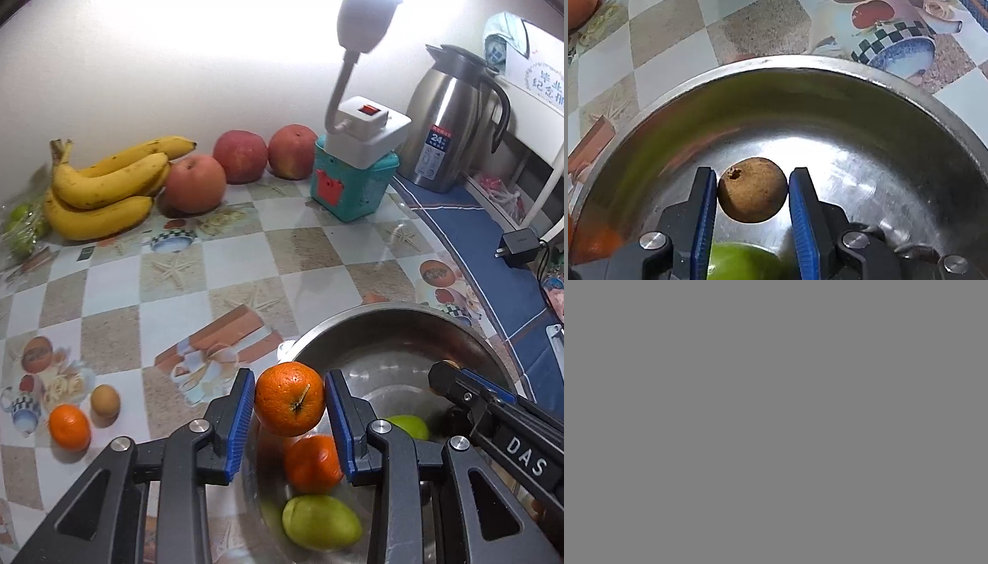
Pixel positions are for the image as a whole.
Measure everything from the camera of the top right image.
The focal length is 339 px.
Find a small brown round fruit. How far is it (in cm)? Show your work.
Location: (751, 188)
Edge pixels: (751, 157), (751, 224)
Apparent span = 224 - 157 = 67 px
Actual span ≈ 2.5 cm
Depth = focal length · actual span / apparent span = 339 · 2.5 / 67 = 12.6 cm
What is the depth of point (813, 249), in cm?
7.4
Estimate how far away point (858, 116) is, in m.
0.153
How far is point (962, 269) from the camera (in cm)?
5.9
